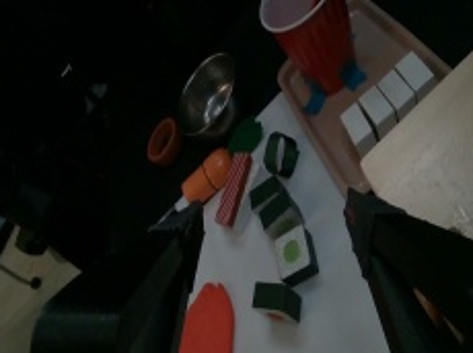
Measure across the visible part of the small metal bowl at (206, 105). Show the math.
Physical size ≈ 12.2 cm
Edge pixels: (206, 60), (206, 138)
Apparent size = 138 − 60 = 78 px
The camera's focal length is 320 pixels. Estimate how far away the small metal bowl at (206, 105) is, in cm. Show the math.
Distance from the camera = focal length × physical size ÷ apparent size = 320 × 12.2 ÷ 78 = 50.1 cm
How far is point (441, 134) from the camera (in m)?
0.211
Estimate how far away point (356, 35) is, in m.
0.431
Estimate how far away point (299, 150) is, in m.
0.409
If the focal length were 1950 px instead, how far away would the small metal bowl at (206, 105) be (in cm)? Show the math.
Distance from the camera = focal length × physical size ÷ apparent size = 1950 × 12.2 ÷ 78 = 305.0 cm
